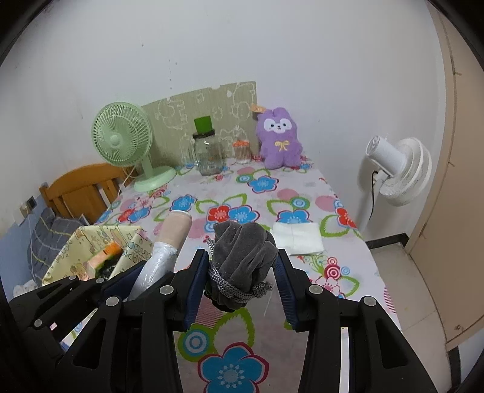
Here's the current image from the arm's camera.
Teleop here, how wide is the grey velvet drawstring pouch so I can set the jaws?
A: 6.7 cm B: 2.1 cm C: 1.1 cm D: 3.7 cm
-> D: 3.7 cm
Which one is farther, camera-wise: the white folded cloth or the grey velvet drawstring pouch?
A: the grey velvet drawstring pouch B: the white folded cloth
-> B: the white folded cloth
How far is the white folded cloth @ (x=298, y=237) from the grey velvet drawstring pouch @ (x=242, y=251)?
A: 20.7 cm B: 6.0 cm C: 38.7 cm D: 11.1 cm
-> A: 20.7 cm
